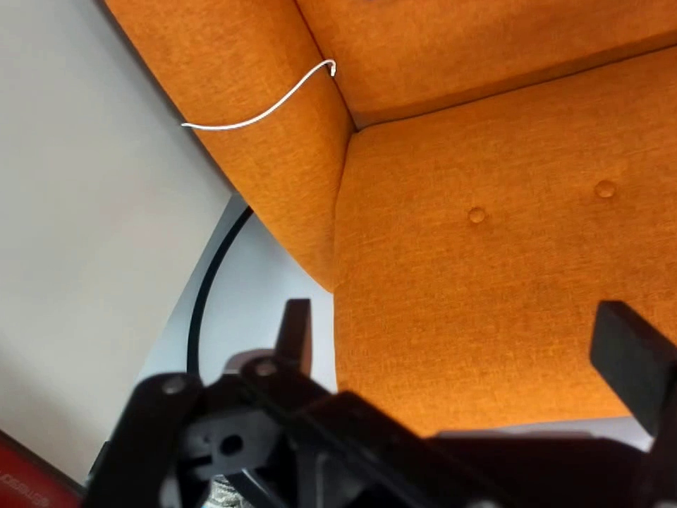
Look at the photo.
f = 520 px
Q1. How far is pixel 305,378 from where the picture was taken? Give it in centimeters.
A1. 11.3 centimeters

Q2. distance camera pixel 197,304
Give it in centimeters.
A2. 122.9 centimeters

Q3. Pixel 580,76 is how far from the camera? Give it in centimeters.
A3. 77.9 centimeters

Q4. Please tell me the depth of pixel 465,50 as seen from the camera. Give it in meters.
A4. 0.812 meters

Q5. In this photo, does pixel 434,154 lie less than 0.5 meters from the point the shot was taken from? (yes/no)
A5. no

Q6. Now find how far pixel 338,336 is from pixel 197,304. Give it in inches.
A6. 22.3 inches

